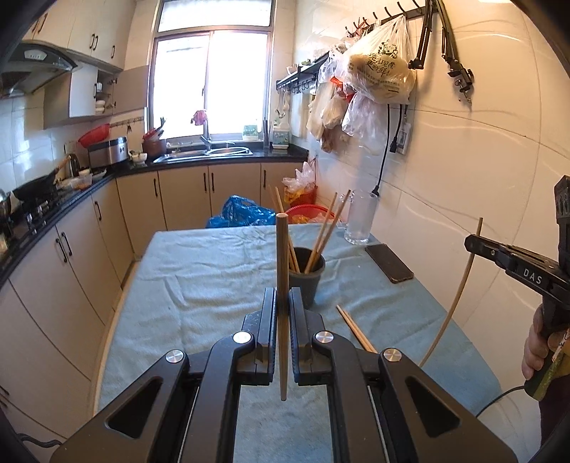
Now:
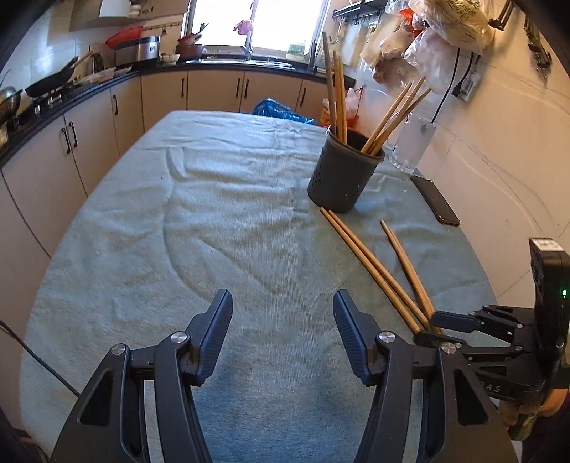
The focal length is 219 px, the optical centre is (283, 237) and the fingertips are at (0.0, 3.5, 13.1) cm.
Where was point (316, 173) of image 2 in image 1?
[277, 293]
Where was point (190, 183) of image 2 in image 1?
[191, 311]
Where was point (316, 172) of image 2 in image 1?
[278, 293]
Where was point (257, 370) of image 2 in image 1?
[264, 424]
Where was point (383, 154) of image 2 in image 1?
[323, 262]
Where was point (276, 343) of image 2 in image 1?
[272, 407]
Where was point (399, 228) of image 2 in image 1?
[353, 307]
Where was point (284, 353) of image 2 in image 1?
[278, 412]
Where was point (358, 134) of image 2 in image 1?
[305, 248]
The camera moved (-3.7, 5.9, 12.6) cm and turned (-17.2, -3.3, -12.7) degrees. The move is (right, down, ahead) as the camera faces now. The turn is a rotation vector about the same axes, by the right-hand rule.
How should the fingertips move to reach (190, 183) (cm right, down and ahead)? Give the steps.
In image 1: (191, 311)
Lens distortion: too large to triangulate
Depth: about 28.0 cm
Right of the camera: about -13.0 cm
Down from the camera: about -7.4 cm
Offset = (right, down, depth) - fingertips = (-13.0, -7.4, 28.0) - (0.0, 3.5, 13.1) = (-13.0, -10.9, 14.9) cm
Would the fingertips close on that exact spot? no
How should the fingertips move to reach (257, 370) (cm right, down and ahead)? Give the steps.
In image 1: (264, 424)
Lens distortion: too large to triangulate
Depth: about 15.2 cm
Right of the camera: about -2.1 cm
Down from the camera: about 10.7 cm
Offset = (right, down, depth) - fingertips = (-2.1, 10.7, 15.2) - (0.0, 3.5, 13.1) = (-2.1, 7.2, 2.1) cm
Would the fingertips close on that exact spot? no
